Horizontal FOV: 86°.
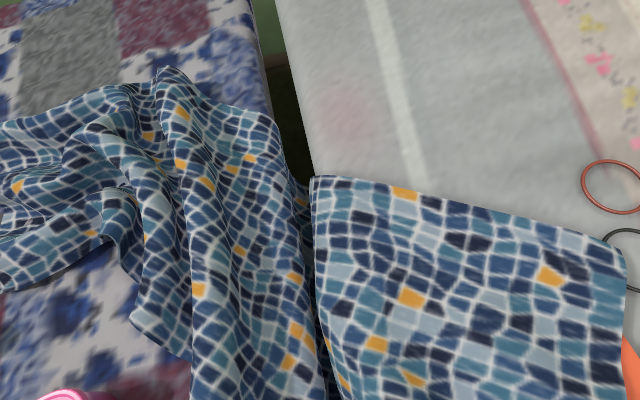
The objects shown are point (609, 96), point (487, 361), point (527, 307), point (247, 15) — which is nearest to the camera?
point (487, 361)

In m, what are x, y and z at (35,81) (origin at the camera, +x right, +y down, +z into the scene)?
(-0.558, -0.233, 0.672)

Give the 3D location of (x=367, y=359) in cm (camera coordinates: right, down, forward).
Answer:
(4.5, 15.3, 32.8)

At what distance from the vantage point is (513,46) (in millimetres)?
480

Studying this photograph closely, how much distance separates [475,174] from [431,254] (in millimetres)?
116

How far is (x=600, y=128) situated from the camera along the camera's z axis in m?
0.417

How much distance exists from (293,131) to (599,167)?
0.911 m

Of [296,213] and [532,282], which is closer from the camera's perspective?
[532,282]

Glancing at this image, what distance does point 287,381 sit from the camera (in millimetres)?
407

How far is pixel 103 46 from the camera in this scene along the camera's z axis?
689 mm

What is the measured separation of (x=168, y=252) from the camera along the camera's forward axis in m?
0.439

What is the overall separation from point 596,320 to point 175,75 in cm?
62.9

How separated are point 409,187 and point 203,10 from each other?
583 millimetres

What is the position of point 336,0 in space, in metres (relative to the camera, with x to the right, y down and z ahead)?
(0.027, -0.322, 0.553)

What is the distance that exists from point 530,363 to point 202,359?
1.039 feet

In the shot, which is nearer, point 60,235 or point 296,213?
point 60,235

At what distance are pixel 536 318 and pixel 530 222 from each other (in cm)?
9.6

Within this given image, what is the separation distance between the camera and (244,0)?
71.7 cm

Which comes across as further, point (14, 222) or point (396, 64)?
point (14, 222)

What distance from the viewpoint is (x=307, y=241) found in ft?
1.930

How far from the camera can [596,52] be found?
0.461m

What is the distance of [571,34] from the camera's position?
1.564 ft

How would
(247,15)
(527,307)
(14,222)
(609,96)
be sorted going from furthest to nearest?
(247,15), (14,222), (609,96), (527,307)
